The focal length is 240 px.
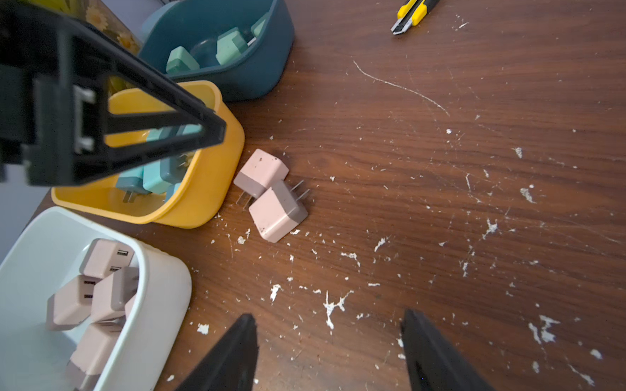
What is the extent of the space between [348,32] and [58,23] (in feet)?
1.141

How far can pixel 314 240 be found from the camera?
0.242 m

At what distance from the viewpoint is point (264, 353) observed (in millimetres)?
216

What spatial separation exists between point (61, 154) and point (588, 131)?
1.183 ft

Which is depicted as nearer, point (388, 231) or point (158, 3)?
point (388, 231)

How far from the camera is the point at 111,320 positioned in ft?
0.924

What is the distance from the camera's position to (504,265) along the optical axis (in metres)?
0.178

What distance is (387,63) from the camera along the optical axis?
0.305 meters

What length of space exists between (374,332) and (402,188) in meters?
0.123

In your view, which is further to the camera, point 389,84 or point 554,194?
point 389,84

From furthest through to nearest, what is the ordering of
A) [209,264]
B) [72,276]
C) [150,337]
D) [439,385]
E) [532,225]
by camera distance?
[72,276], [209,264], [150,337], [532,225], [439,385]

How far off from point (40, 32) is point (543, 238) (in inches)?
12.32

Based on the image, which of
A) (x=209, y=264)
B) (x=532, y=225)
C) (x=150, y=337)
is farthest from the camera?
(x=209, y=264)

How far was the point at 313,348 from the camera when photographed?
0.203m

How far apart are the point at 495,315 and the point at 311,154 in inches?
8.70

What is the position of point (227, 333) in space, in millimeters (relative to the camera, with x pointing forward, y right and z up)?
(84, -29, -44)

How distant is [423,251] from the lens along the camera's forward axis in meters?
0.202

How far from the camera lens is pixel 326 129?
29.7 cm

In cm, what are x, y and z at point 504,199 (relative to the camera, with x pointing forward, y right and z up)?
(19.5, 16.2, -0.3)

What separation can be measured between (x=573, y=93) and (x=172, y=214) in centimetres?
39.9

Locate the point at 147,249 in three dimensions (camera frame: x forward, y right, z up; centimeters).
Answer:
(23.3, -15.7, -4.8)

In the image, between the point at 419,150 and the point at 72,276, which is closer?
the point at 419,150

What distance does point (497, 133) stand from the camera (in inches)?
8.61
